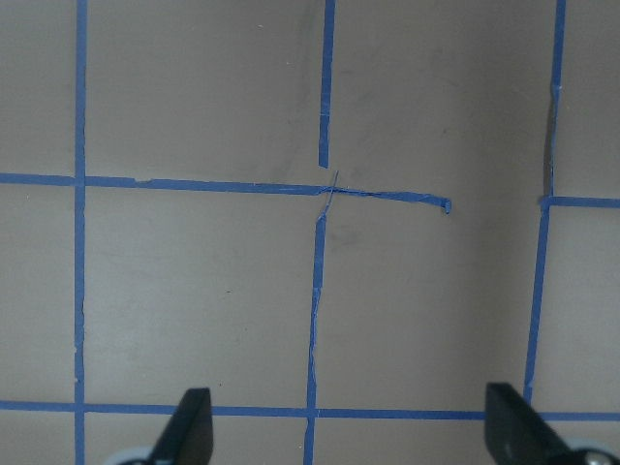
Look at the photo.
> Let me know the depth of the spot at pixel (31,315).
around 18.3 inches
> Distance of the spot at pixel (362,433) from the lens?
around 19.6 inches
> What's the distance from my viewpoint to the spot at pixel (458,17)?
around 17.9 inches
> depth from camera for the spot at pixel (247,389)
around 19.1 inches
